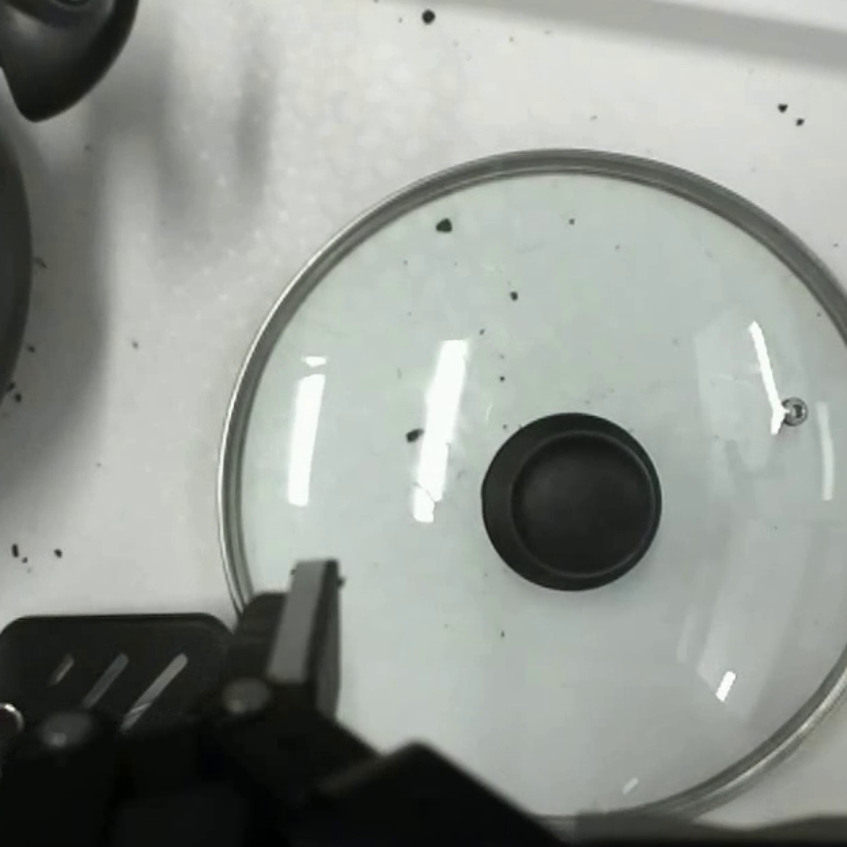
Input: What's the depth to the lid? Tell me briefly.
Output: Maybe 0.359 metres.
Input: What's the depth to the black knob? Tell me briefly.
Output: Maybe 0.352 metres.
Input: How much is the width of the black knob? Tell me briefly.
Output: About 0.063 metres, judging by the image.
